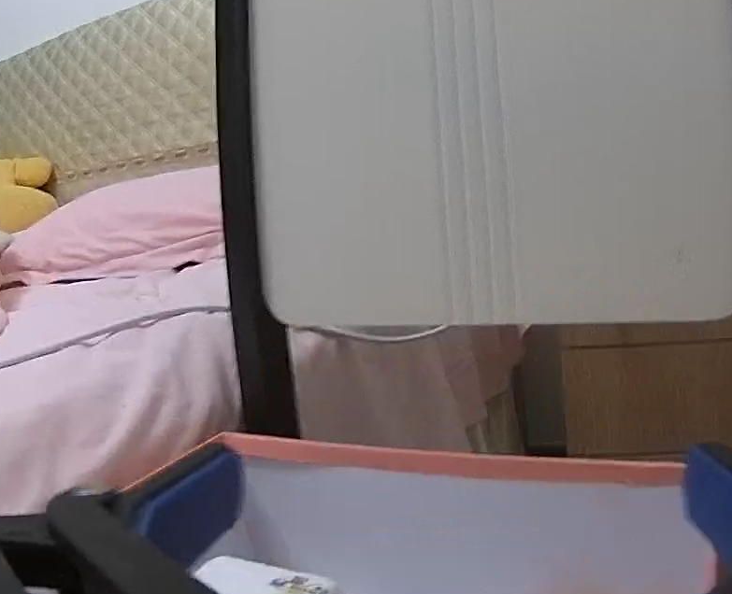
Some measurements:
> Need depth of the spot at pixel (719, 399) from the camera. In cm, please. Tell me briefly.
The depth of the spot at pixel (719, 399) is 74.3 centimetres.
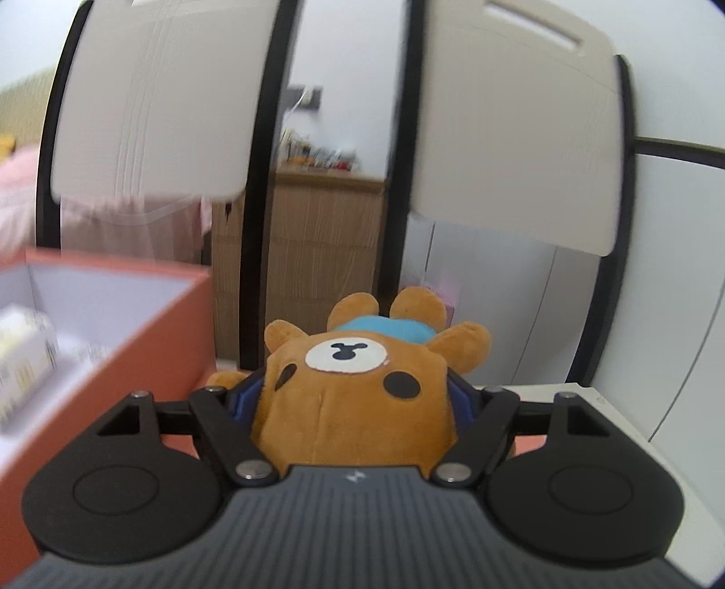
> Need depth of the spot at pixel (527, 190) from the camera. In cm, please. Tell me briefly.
The depth of the spot at pixel (527, 190) is 31.9 centimetres.
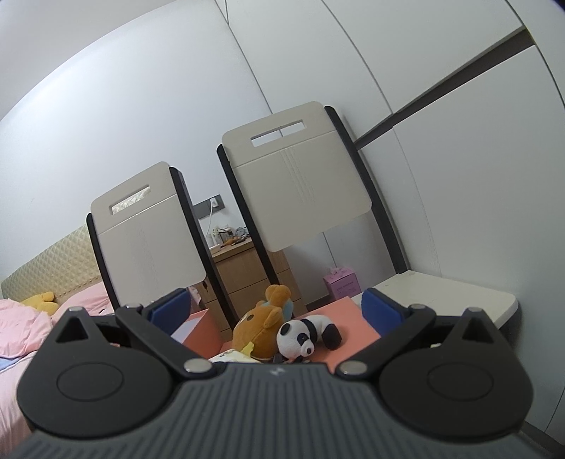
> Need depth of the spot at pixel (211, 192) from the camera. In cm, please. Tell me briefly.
The depth of the spot at pixel (211, 192) is 148.6 centimetres.
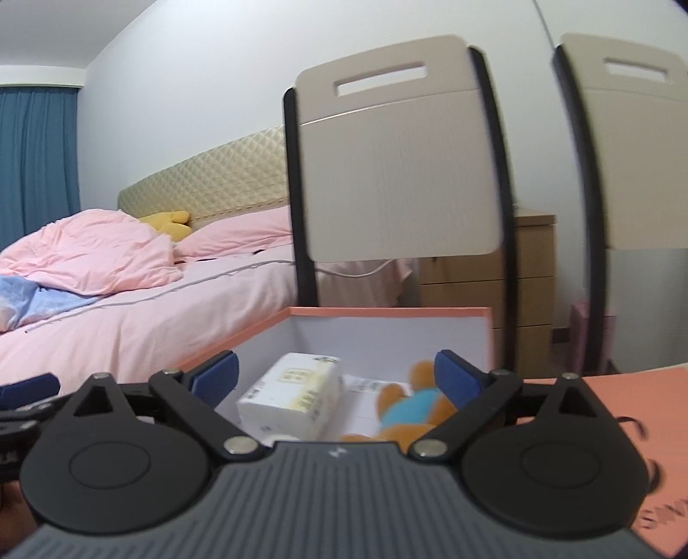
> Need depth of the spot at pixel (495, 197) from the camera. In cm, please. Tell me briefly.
The depth of the spot at pixel (495, 197) is 37.8 centimetres.
